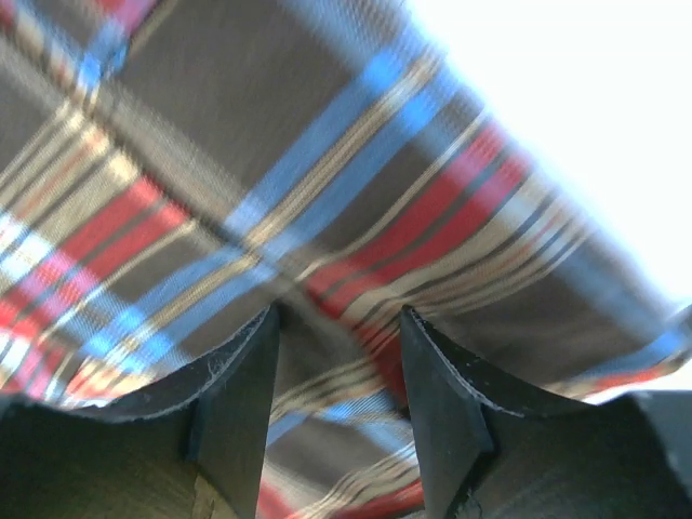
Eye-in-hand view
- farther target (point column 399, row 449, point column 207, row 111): point column 399, row 449
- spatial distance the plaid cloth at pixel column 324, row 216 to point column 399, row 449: 107 mm
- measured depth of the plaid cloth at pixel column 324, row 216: 125 mm
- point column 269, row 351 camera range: 125 mm
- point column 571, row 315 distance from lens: 138 mm
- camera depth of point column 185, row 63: 107 mm
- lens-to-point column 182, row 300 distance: 144 mm
